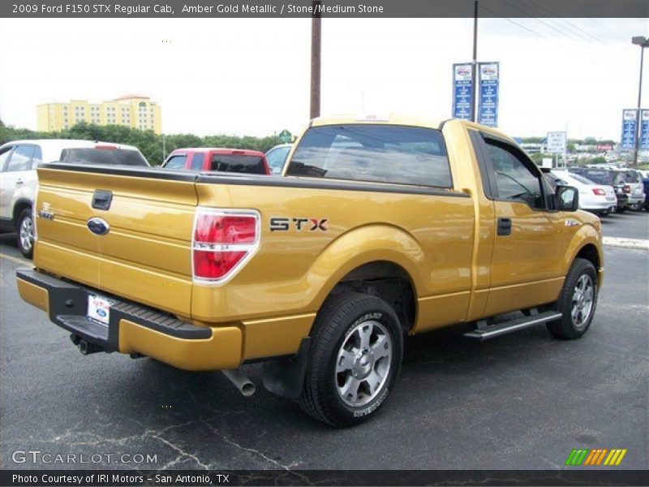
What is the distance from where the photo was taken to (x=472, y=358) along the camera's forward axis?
5262 millimetres

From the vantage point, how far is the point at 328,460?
11.0 ft

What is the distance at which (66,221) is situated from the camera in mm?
3914

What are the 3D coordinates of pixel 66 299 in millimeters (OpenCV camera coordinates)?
(-1586, 342, 3775)

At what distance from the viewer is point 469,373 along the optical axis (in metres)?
4.85

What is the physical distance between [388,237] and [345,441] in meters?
1.24

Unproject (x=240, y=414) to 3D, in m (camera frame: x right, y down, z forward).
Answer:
(-0.54, 1.09, 3.91)

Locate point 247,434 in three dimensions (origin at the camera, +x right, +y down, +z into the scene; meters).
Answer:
(-0.45, 1.13, 3.63)

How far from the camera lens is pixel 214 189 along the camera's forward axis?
2986 mm

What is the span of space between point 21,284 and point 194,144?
98.1 feet

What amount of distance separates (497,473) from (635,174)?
1035 inches

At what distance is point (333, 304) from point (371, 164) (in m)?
1.63

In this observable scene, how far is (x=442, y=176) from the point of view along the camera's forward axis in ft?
15.1

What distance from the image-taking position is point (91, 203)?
12.1ft

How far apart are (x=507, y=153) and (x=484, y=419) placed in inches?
89.5

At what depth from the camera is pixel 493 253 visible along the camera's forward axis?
182 inches

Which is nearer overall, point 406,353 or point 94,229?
point 94,229

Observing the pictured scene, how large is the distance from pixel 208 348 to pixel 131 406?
129 centimetres

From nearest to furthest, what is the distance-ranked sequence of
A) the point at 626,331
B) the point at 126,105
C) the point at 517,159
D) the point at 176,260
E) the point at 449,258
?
the point at 176,260 → the point at 449,258 → the point at 517,159 → the point at 626,331 → the point at 126,105

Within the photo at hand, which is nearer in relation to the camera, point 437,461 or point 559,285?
point 437,461

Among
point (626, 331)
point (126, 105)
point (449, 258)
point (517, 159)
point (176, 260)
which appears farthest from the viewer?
point (126, 105)

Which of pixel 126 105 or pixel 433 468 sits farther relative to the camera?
pixel 126 105

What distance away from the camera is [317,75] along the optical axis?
14.3 m
